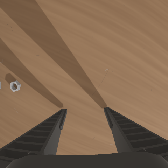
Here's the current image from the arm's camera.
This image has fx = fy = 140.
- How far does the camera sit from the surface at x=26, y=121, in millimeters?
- 137 millimeters.
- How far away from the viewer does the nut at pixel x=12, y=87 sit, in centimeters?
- 12.6 centimeters.
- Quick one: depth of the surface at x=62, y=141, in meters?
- 0.142 meters.
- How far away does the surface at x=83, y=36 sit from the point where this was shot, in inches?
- 4.6 inches.
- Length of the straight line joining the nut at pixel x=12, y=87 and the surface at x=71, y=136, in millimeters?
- 80 millimeters.
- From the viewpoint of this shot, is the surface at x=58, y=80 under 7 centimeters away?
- No.
